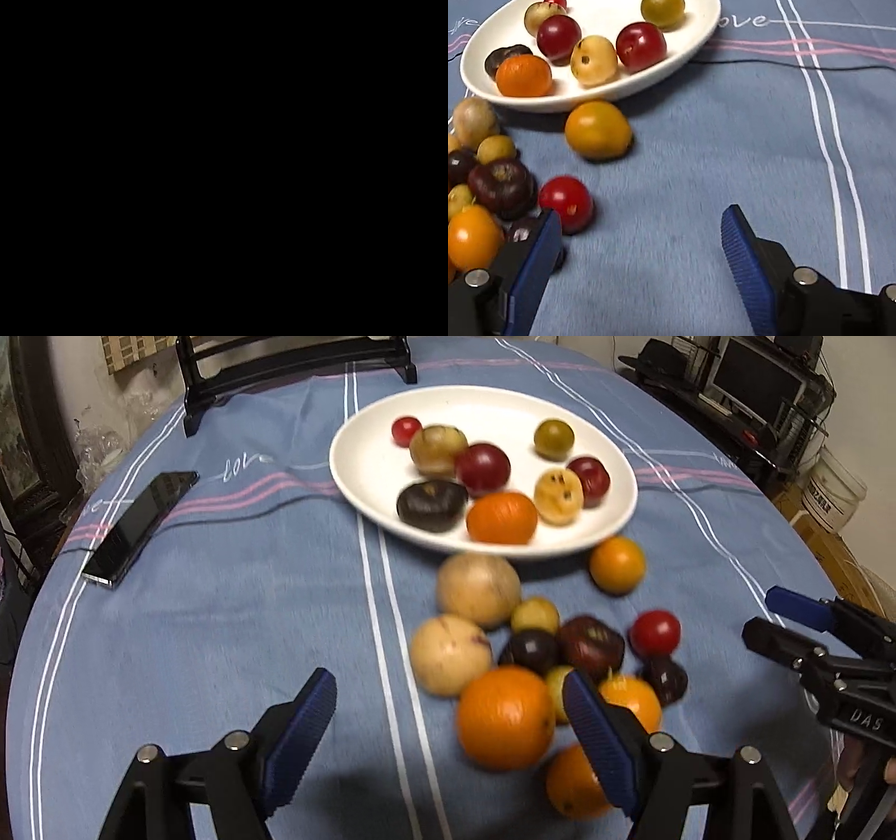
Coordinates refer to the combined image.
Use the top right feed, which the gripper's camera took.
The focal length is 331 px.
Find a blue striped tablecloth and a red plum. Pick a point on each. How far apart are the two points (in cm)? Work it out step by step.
Blue striped tablecloth: pixel (888, 154), depth ≈ 17.2 cm
Red plum: pixel (640, 46), depth ≈ 23.9 cm
Difference in the image plane ≈ 18.0 cm
Depth difference = 23.9 - 17.2 = 6.7 cm
Straight-line distance = sqrt(difference in the image plane^2 + depth difference^2) = sqrt(18.0^2 + 6.7^2) = 19.2 cm
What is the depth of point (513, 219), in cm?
19.0
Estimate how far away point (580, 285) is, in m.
0.156
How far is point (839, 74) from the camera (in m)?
0.225
